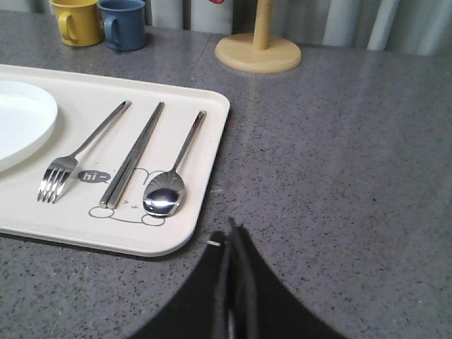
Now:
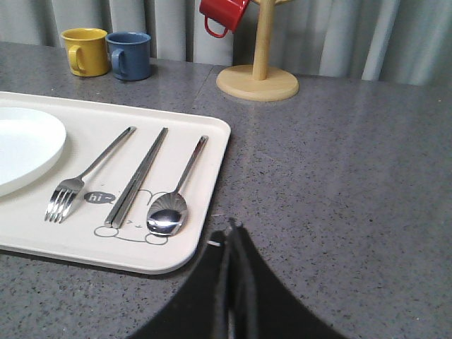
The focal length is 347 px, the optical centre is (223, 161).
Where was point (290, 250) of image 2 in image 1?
[291, 231]
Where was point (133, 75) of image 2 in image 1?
[128, 45]
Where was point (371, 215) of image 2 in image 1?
[374, 194]
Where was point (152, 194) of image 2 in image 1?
[149, 173]
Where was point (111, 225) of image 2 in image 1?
[107, 206]
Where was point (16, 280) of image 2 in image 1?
[9, 263]
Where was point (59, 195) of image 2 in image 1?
[52, 174]
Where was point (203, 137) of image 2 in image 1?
[201, 112]
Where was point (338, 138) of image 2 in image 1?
[342, 113]
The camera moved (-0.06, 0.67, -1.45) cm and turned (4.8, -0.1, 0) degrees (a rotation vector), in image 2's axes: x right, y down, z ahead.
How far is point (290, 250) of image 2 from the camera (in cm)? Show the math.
Match in image 1: (291, 231)
Lens distortion: small
Without the rotation = (291, 231) rotated by (-4.8, 0.1, 0) degrees = (293, 262)
Shift in y = 262 − 250 = 12 px
Pixels from centre = 262 − 161 = 101 px
Depth = (focal length × move down − pixels from centre × move ahead) / shift = (347 × 0.67 − 101 × (-1.45)) / 12 = (232.49 − (-146.45)) / 12 = 378.94 / 12 = 31.6 cm
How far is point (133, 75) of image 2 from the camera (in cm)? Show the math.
Match in image 1: (128, 45)
Lens distortion: small
Without the rotation = (128, 45) rotated by (-4.8, 0.1, 0) degrees = (131, 77)
Shift in x = 131 − 133 = -2 px, too small to triangulate
Depth ≈ 61.8 cm
